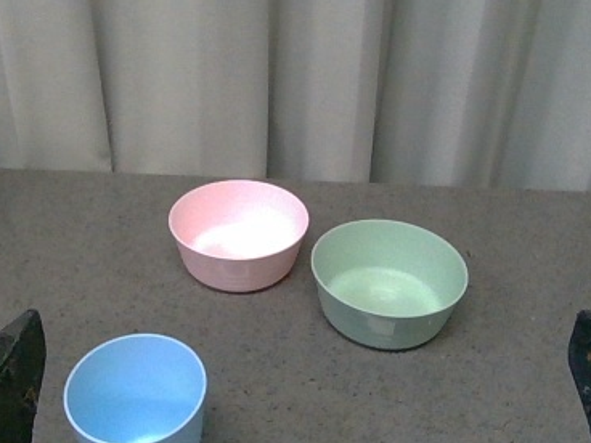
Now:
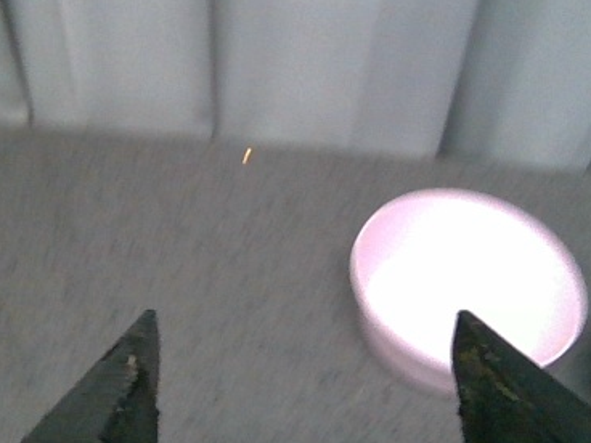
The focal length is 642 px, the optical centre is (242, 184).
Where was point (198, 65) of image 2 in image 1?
[96, 118]
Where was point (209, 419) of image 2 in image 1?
[76, 306]
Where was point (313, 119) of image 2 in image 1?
[176, 154]
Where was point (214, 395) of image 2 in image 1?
[82, 296]
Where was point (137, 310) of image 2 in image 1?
[41, 259]
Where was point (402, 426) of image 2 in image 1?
[195, 306]
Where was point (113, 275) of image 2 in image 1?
[29, 242]
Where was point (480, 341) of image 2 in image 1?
on the gripper
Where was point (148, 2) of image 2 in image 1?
[60, 76]
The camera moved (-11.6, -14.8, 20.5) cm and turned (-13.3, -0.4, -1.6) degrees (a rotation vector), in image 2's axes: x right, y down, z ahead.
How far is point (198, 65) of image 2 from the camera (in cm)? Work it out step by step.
In image 1: (96, 118)
Lens distortion: small
Corrected for the turn = (96, 118) rotated by (13.3, 0.4, 1.6) degrees = (97, -43)
Shift in y = -43 − 65 = -108 px
Pixels from centre = -43 − 184 = -227 px
Depth = (focal length × move down − pixels from centre × move ahead) ÷ shift = (642 × (-14.8) − (-227) × 20.5) ÷ (-108) = (-9501.6 − (-4653.5)) ÷ (-108) = -4848.1 ÷ (-108) = 44.9 cm
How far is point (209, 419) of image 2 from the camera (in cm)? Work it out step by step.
In image 1: (76, 306)
Lens distortion: small
Corrected for the turn = (76, 306) rotated by (13.3, 0.4, 1.6) degrees = (82, 151)
Shift in y = 151 − 419 = -268 px
Pixels from centre = 151 − 184 = -33 px
Depth = (focal length × move down − pixels from centre × move ahead) ÷ shift = (642 × (-14.8) − (-33) × 20.5) ÷ (-268) = (-9501.6 − (-676.5)) ÷ (-268) = -8825.1 ÷ (-268) = 32.9 cm
